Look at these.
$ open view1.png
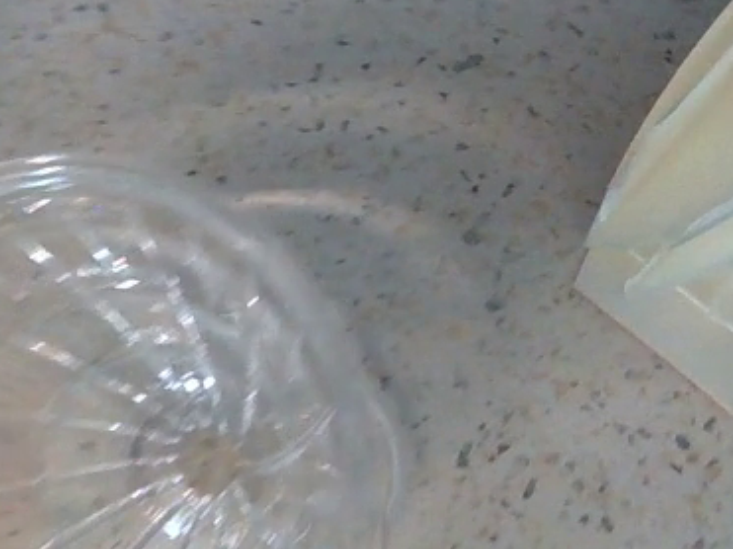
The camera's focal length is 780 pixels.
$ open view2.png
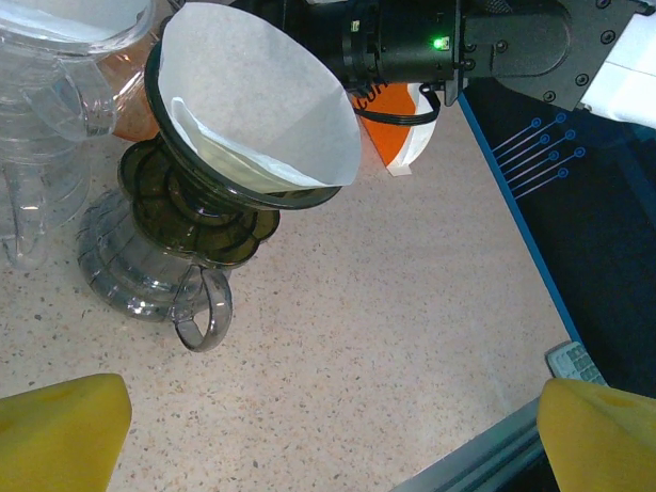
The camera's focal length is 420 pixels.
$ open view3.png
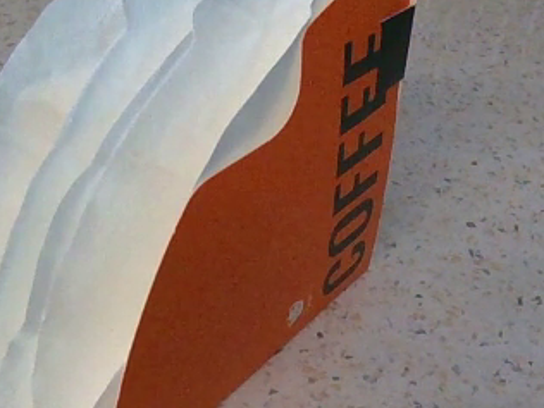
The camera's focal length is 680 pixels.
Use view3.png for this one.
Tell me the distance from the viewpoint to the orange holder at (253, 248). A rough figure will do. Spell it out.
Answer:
Seventeen centimetres.
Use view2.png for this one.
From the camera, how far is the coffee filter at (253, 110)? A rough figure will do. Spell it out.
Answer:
Twenty-three centimetres.
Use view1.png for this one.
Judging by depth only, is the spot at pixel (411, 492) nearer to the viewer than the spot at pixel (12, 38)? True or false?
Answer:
True.
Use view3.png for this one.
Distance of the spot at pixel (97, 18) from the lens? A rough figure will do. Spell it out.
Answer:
Fifteen centimetres.
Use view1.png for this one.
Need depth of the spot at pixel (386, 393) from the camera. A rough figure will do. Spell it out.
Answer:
Nineteen centimetres.
